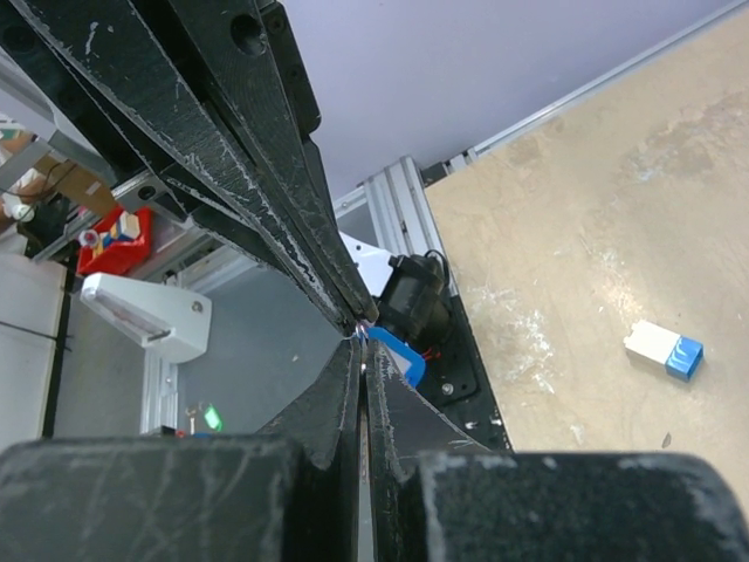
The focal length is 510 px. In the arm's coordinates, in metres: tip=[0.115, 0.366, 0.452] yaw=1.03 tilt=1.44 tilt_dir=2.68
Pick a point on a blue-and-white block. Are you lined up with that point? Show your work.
Blue-and-white block: at (653, 344)
Where the gripper would land, going straight down: (609, 550)
Error right in the picture ~ 0.089 m
Error up in the picture ~ 0.165 m
Picture right, in the arm's axes = (cos(yaw), sin(yaw)) = (cos(1.03), sin(1.03)) = (0.515, 0.857)
Picture up, in the arm's axes = (-sin(yaw), cos(yaw)) = (-0.857, 0.515)
Move = error right * picture right + error up * picture up = 0.089 * (0.515, 0.857) + 0.165 * (-0.857, 0.515) = (-0.096, 0.161) m
Target = tip + move = (0.115, 0.366) + (-0.096, 0.161) = (0.019, 0.527) m
Length of the move = sqrt((-0.096)**2 + 0.161**2) = 0.187 m
Lined up (within 0.02 m)? 0.187 >= 0.02, so no
